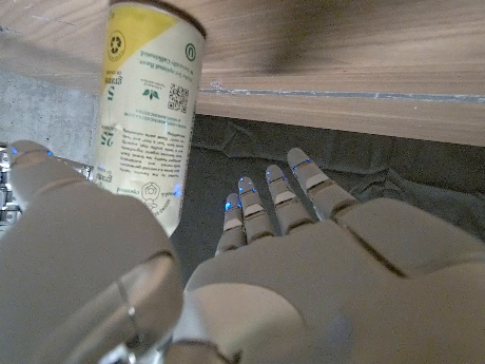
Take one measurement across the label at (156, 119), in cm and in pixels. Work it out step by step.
Physical size ≈ 5.6 cm
Opposite edges: (100, 112), (192, 124)
Apparent size = √((192 − 100)² + (124 − 112)²) = 93 px
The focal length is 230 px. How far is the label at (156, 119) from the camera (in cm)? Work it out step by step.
Depth = focal length × physical size ÷ apparent size = 230 × 5.6 ÷ 93 = 13.8 cm
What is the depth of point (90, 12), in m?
0.167
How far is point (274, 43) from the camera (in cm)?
16.0
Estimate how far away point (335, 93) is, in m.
0.240
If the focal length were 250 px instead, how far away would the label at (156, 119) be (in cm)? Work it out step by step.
Depth = focal length × physical size ÷ apparent size = 250 × 5.6 ÷ 93 = 15.1 cm
